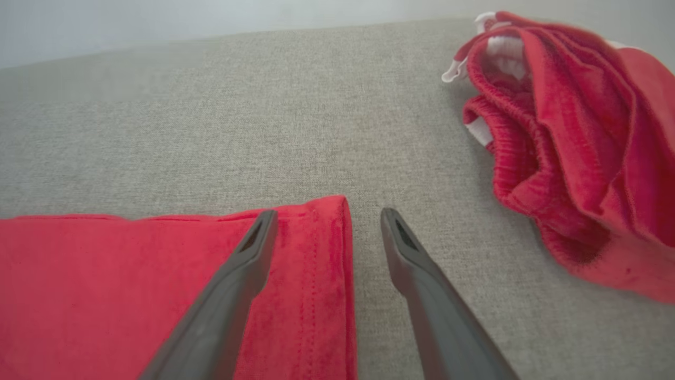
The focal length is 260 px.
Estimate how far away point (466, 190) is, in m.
0.131
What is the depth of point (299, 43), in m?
0.205
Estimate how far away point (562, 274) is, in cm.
11.1
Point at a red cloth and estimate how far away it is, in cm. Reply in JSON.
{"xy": [580, 117], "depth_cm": 9.6}
